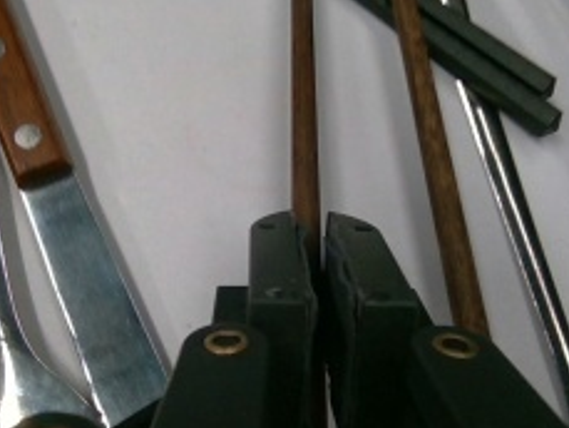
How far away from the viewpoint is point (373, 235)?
0.089m

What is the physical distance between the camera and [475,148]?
0.136 m

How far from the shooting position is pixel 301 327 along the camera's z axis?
0.238 feet

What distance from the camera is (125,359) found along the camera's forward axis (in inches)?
4.35

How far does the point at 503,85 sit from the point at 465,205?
1.27 inches

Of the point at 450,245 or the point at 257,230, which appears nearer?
the point at 257,230

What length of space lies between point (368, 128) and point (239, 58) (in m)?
0.039

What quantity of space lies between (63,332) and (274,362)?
0.203 ft

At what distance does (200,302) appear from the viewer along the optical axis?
0.118m

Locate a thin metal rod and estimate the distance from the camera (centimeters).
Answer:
(500,167), 13.4 centimeters

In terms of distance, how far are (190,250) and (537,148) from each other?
89mm

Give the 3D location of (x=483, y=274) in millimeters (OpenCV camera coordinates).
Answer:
(44, 14, 124)

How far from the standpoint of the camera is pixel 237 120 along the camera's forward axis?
0.136 metres

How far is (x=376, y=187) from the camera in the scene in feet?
0.429

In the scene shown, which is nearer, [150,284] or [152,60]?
[150,284]

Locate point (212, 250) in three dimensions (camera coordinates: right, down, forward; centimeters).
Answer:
(-1.7, 0.8, 12.2)

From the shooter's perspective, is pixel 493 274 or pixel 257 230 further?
pixel 493 274

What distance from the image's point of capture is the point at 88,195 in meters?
0.126
